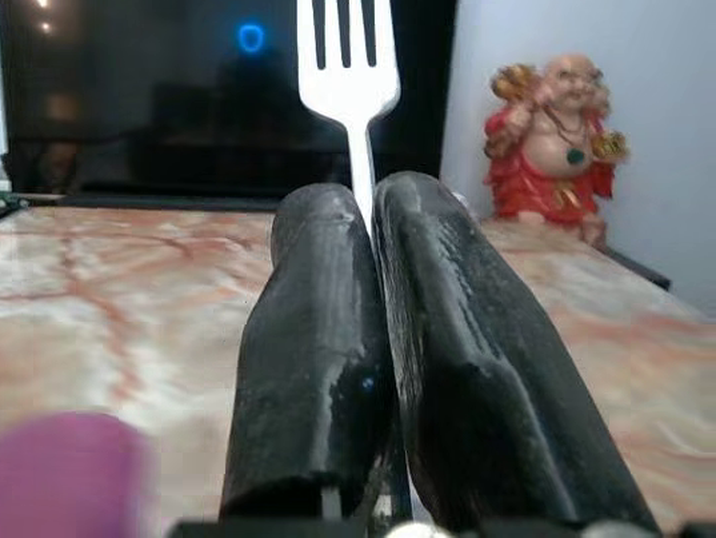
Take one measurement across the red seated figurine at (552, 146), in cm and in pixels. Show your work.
Real size ~ 31.1 cm
Edges: (485, 136), (625, 157)
Size in pixels = sqrt((625 - 485)**2 + (157 - 136)**2) = 142 px
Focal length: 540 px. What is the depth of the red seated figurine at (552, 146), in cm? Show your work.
Depth = focal length * real size / size in pixels = 540 * 31.1 / 142 = 118.3 cm
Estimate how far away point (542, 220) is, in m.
1.221
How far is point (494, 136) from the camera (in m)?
1.211
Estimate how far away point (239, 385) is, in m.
0.067
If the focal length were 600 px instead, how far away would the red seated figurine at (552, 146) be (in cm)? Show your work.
Depth = focal length * real size / size in pixels = 600 * 31.1 / 142 = 131.4 cm
